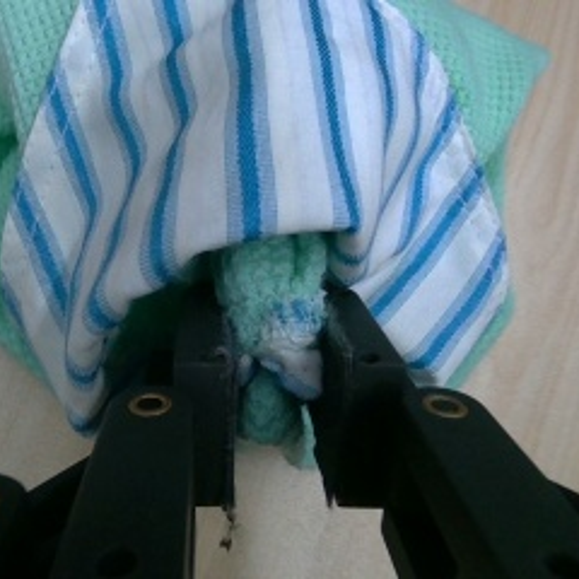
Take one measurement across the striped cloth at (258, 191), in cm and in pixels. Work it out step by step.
Physical size ≈ 8.6 cm
Edge pixels: (5, 224), (478, 164)
Size in the image = √((478 - 5)² + (224 - 164)²) = 477 px
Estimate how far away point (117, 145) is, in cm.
8.7
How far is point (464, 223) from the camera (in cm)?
9.7
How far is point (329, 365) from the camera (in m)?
0.083
